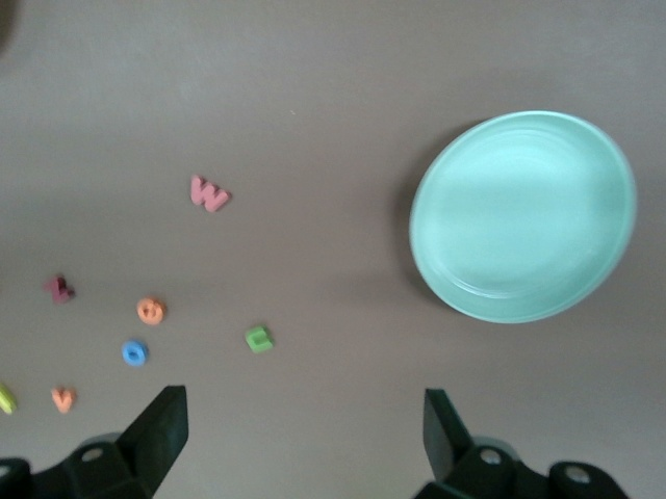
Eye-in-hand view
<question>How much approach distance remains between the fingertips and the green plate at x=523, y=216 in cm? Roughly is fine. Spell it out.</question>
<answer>twenty-three centimetres</answer>
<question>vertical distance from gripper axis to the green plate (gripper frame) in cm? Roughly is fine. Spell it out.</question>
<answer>seven centimetres up</answer>
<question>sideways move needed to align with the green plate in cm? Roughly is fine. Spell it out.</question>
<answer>nineteen centimetres to the right</answer>
